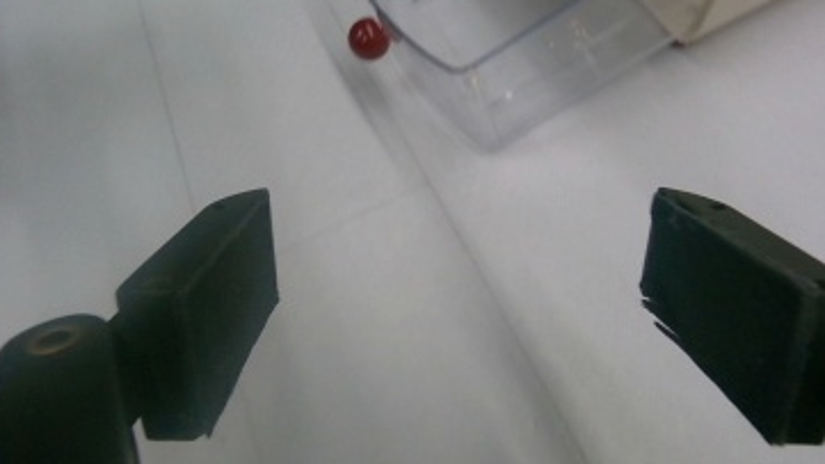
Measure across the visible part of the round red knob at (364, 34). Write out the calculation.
Real size ≈ 1.6 cm
Endpoints: (354, 24), (383, 53)
Size in pixels = √((383 − 354)² + (53 − 24)²) = 41 px
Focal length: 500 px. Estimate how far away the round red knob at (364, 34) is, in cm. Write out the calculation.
Depth = focal length × real size ÷ size in pixels = 500 × 1.6 ÷ 41 = 19.5 cm
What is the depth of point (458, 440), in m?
0.155
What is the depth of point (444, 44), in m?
0.234
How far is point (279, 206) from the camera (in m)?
0.203
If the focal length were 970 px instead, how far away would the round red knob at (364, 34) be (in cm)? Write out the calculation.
Depth = focal length × real size ÷ size in pixels = 970 × 1.6 ÷ 41 = 37.9 cm
